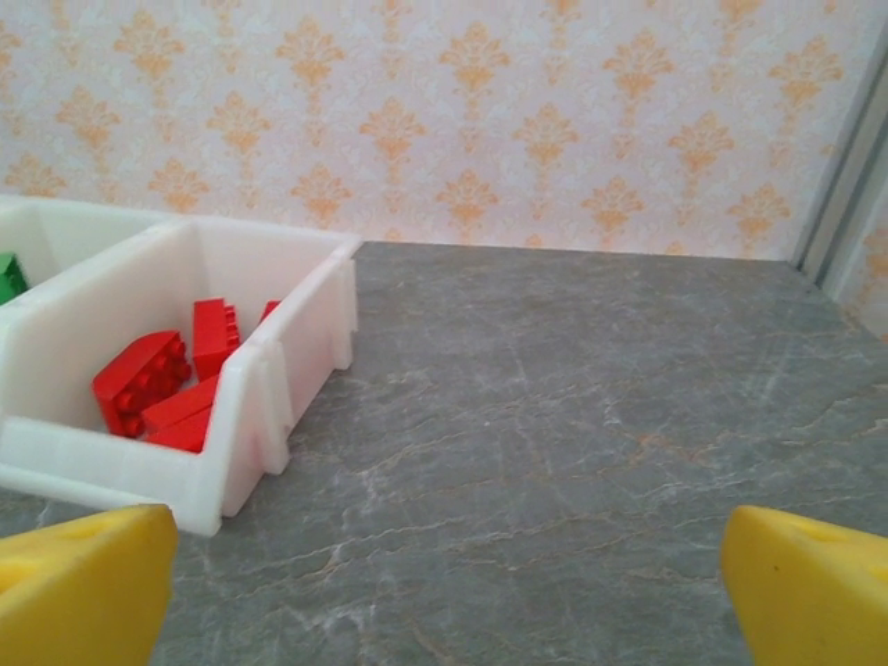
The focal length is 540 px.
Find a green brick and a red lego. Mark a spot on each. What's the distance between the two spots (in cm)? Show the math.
Green brick: pixel (14, 274), depth ≈ 31.3 cm
Red lego: pixel (149, 371), depth ≈ 28.3 cm
Gap across the image ≈ 11.0 cm
Depth gap = 31.3 − 28.3 = 3.0 cm
Total distance = √(gap across the image² + depth gap²) = √(11.0² + 3.0²) = 11.4 cm
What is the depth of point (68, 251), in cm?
36.4
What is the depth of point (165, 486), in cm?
21.2
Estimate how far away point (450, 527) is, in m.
0.246
